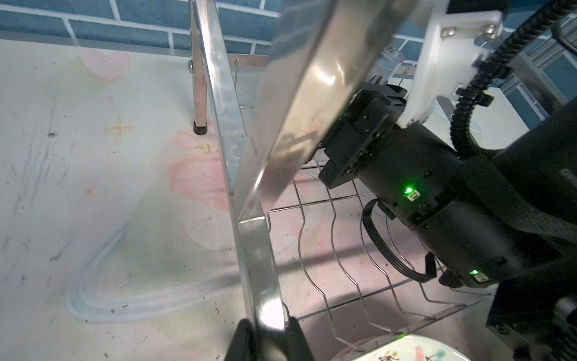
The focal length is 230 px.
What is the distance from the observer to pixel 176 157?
0.811ft

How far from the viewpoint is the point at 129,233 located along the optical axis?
0.650 feet

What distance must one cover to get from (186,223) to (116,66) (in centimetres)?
21.4

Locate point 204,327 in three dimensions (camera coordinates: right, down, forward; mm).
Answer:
(-74, 120, 186)

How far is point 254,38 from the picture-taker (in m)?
0.364

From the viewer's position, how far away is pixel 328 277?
0.802ft

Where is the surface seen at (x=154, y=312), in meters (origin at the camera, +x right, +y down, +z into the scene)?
(-0.115, 0.106, 0.178)

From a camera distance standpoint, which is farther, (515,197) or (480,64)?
(480,64)

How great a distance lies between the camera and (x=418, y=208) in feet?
0.441

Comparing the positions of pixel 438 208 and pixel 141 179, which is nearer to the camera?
pixel 438 208

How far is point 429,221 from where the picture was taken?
130 millimetres

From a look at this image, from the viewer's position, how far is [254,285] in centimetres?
7.6

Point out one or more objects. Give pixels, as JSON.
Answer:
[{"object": "dish rack", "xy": [259, 241]}]

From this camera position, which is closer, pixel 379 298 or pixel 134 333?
pixel 134 333

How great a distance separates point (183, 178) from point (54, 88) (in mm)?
173

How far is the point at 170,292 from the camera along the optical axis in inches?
7.44

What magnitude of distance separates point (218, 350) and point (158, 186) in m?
0.158

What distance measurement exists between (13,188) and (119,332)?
0.157m
